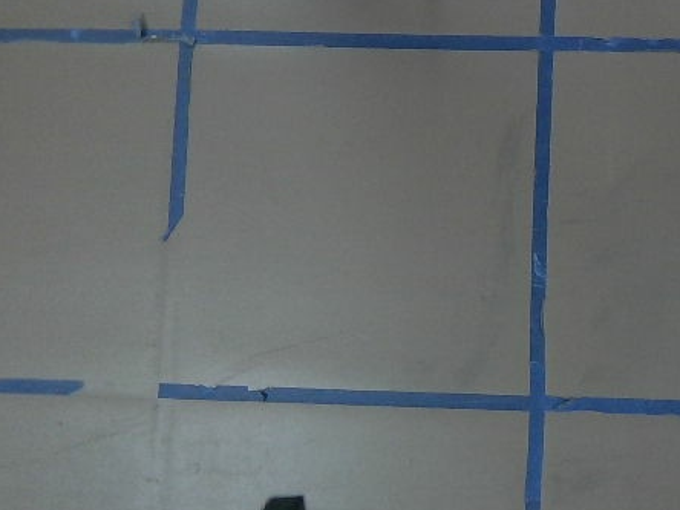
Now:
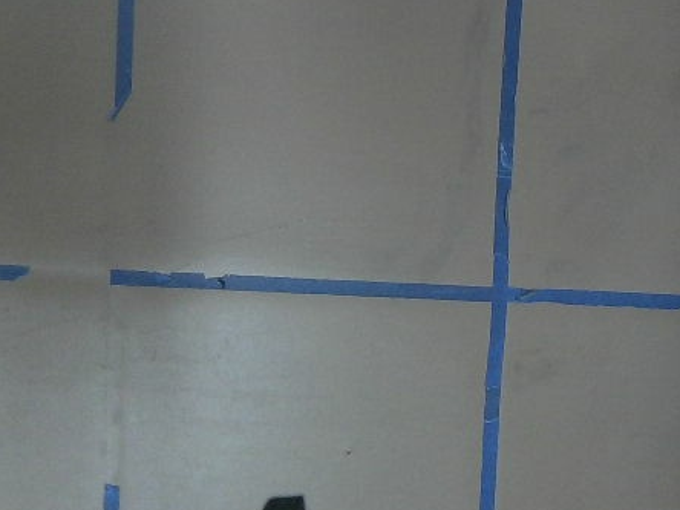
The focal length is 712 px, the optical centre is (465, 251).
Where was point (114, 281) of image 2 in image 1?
[161, 394]
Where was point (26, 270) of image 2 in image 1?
[80, 384]
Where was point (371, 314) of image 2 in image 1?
[409, 425]
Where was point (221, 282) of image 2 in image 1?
[263, 394]
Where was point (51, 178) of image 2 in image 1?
[107, 296]
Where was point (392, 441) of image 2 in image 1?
out of view
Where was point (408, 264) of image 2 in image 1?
[445, 374]
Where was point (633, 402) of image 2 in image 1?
out of view
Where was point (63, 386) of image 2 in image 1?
[110, 499]
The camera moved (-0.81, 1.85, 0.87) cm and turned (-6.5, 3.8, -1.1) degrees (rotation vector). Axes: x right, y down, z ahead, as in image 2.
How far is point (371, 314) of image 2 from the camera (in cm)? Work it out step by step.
In image 1: (409, 425)
Lens distortion: small
Without the rotation = (409, 425) rotated by (6.5, -3.8, 1.1) degrees = (360, 341)
Shift in y = 341 - 314 = 27 px
Pixels from centre = 341 - 251 = 90 px
Depth = (focal length * move down - pixels from centre * move ahead) / shift = (712 * 1.85 - 90 * 0.87) / 27 = (1317.2 - 78.3) / 27 = 1238.9 / 27 = 45.9 cm
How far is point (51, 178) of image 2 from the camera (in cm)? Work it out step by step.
In image 1: (107, 296)
Lens distortion: small
Without the rotation = (107, 296) rotated by (6.5, -3.8, 1.1) degrees = (46, 208)
Shift in y = 208 - 178 = 30 px
Pixels from centre = 208 - 251 = -43 px
Depth = (focal length * move down - pixels from centre * move ahead) / shift = (712 * 1.85 - (-43) * 0.87) / 30 = (1317.2 - (-37.41)) / 30 = 1354.61 / 30 = 45.2 cm
